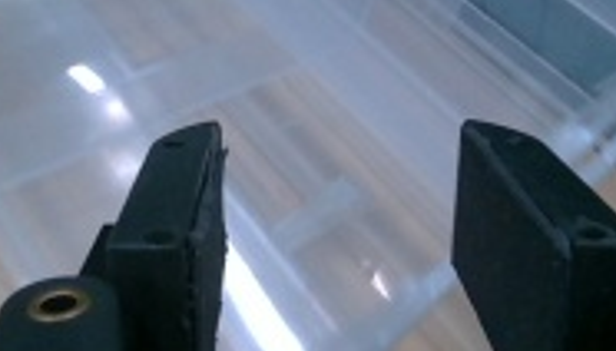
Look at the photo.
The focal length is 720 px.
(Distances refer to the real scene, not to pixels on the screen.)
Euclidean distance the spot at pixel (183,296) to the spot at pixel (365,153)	302 mm
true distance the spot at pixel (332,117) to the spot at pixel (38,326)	323 mm
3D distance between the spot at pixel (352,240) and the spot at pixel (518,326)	252 mm
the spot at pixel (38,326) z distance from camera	65 mm
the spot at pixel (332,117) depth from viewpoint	383 mm
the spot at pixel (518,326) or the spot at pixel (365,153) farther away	the spot at pixel (365,153)
